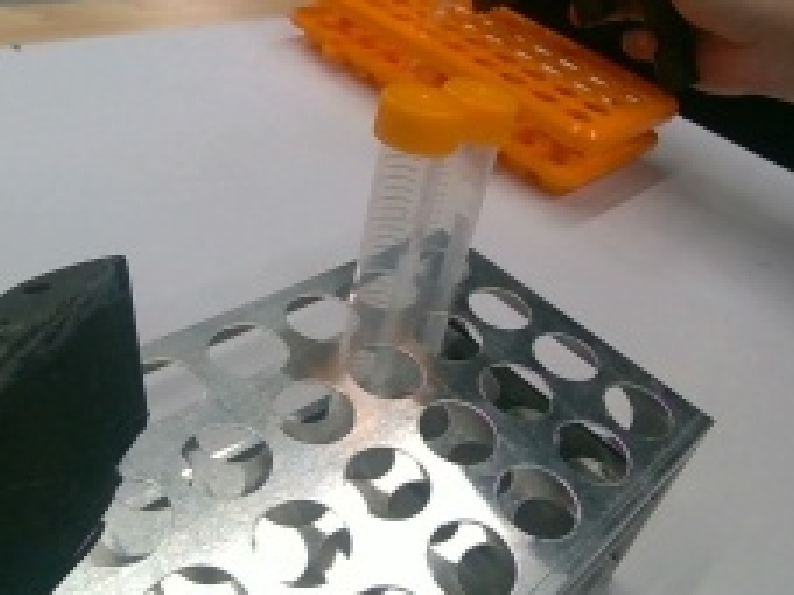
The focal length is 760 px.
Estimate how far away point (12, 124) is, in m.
0.360
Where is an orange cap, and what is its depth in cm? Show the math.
Pixel: (421, 117)
Edge pixels: (378, 109), (459, 129)
Apparent span = √((459 − 378)² + (129 − 109)²) = 83 px
Real span ≈ 2.0 cm
Depth = focal length × real span / apparent span = 760 × 2.0 / 83 = 18.3 cm
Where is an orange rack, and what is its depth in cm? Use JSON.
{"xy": [400, 36], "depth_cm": 45.7}
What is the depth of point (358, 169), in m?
0.409
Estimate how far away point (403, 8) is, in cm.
49.2
